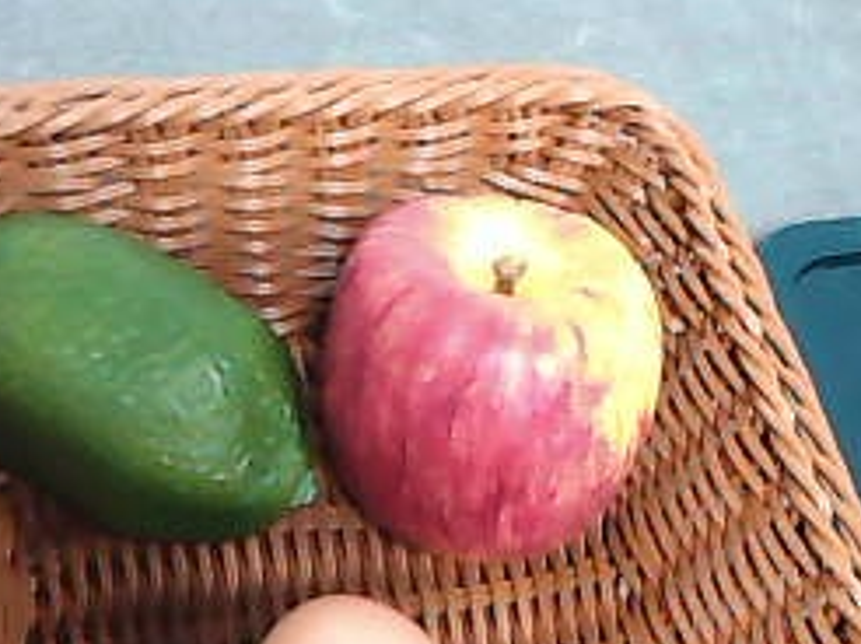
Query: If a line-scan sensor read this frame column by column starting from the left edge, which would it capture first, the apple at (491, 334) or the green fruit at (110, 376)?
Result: The green fruit
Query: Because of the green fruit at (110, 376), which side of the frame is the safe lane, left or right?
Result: Right
